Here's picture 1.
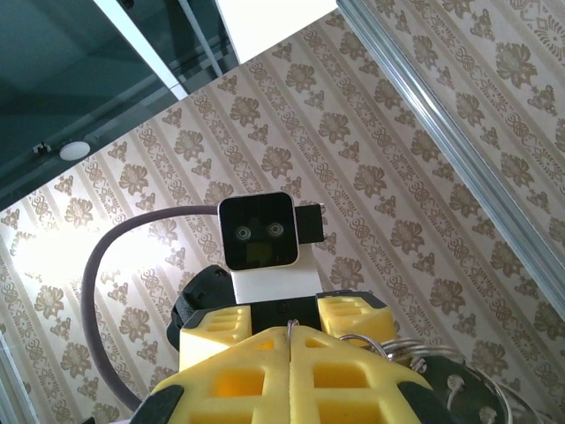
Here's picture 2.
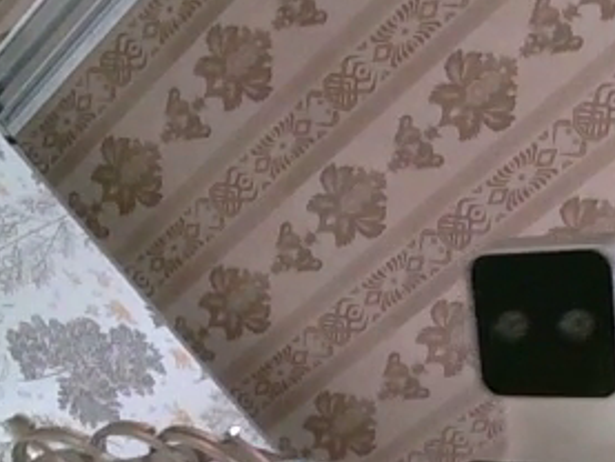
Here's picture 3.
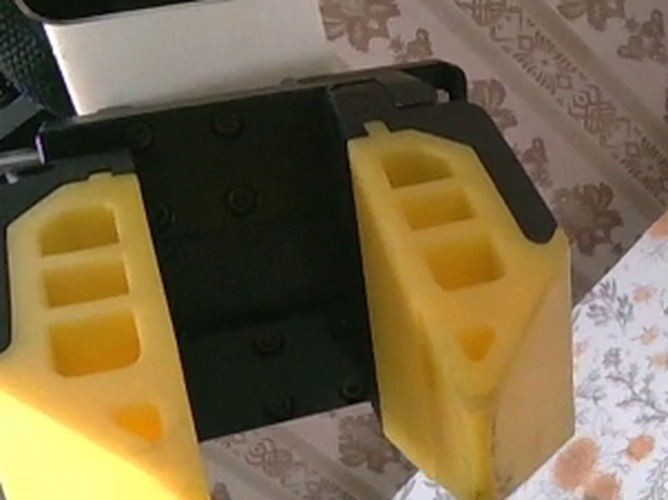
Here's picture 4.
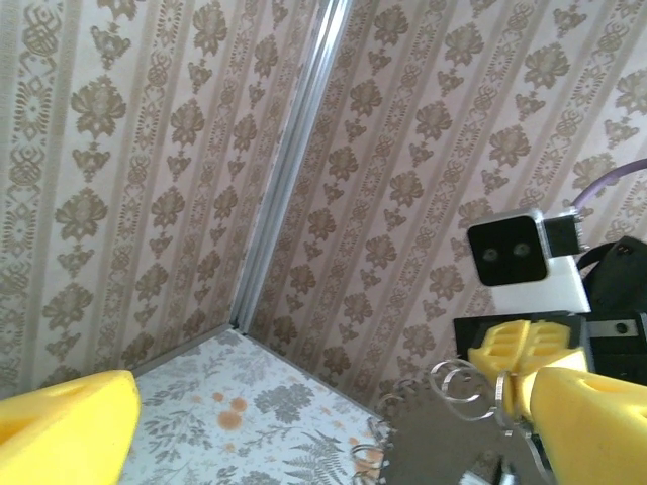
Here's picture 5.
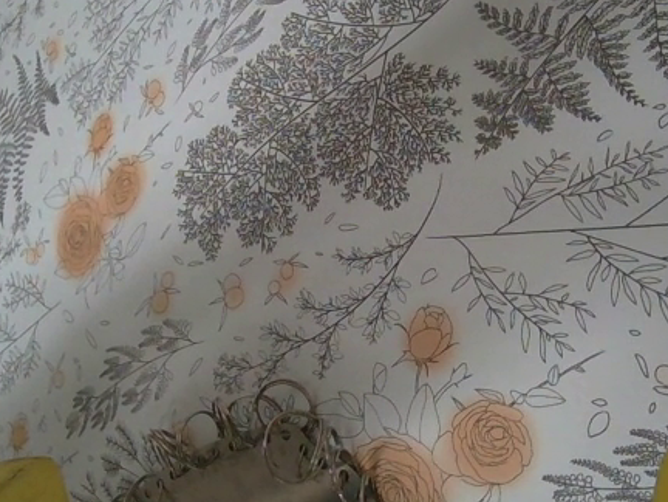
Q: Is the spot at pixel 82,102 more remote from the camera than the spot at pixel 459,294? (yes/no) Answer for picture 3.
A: Yes
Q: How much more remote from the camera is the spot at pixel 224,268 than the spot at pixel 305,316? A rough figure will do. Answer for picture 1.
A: 0.53 m
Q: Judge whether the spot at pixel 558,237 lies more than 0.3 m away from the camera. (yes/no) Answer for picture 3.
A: No
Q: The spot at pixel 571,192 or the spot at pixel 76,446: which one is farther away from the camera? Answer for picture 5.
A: The spot at pixel 76,446
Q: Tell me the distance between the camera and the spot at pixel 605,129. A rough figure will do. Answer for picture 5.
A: 0.18 m
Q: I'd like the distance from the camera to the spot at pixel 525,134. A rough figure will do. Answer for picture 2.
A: 0.66 m
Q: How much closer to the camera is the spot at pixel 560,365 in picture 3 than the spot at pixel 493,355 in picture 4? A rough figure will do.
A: 0.08 m
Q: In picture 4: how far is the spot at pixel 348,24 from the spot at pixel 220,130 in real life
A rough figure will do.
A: 0.34 m
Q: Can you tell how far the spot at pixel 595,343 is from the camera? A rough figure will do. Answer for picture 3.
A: 0.65 m
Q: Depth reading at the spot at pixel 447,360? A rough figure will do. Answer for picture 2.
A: 0.71 m
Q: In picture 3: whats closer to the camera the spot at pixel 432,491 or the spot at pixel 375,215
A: The spot at pixel 375,215
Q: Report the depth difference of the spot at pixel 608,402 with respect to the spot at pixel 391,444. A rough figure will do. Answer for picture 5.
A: -0.04 m
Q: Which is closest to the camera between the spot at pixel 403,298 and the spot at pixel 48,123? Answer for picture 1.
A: The spot at pixel 403,298
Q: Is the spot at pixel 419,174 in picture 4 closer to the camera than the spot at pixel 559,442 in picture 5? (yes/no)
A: No
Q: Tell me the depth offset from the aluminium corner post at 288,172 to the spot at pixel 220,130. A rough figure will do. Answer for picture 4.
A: -0.19 m
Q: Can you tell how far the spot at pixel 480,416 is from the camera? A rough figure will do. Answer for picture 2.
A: 0.71 m
